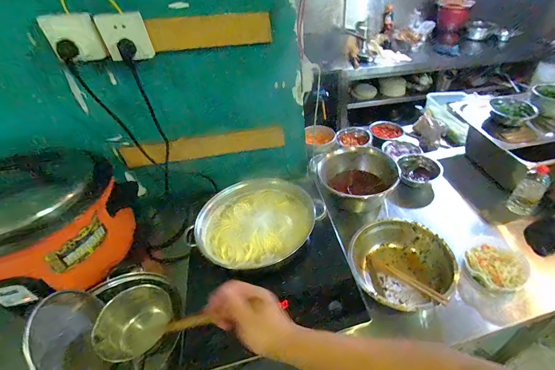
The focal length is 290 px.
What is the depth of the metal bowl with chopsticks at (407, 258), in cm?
74.9
